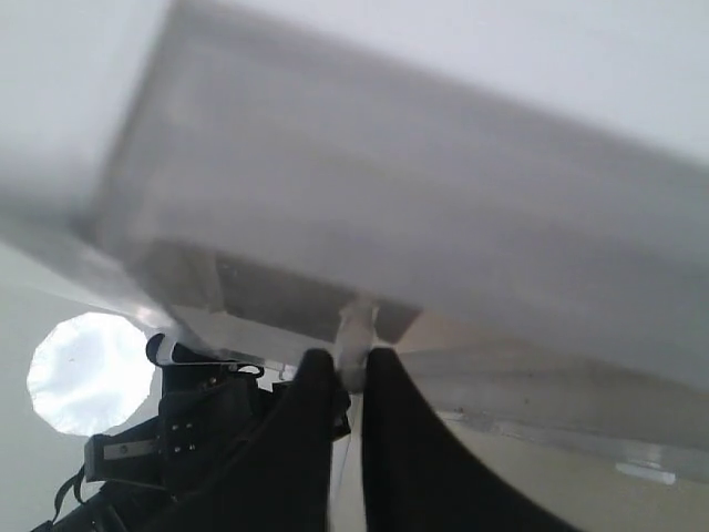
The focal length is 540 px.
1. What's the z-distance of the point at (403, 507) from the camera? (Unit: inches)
About 2.5in
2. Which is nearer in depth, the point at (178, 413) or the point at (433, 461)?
The point at (433, 461)
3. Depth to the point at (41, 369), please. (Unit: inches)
About 33.4in
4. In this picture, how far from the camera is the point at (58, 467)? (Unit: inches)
About 31.9in
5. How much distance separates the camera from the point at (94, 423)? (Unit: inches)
About 32.9in
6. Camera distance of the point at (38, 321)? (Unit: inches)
About 34.3in
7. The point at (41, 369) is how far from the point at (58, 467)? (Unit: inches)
About 5.8in
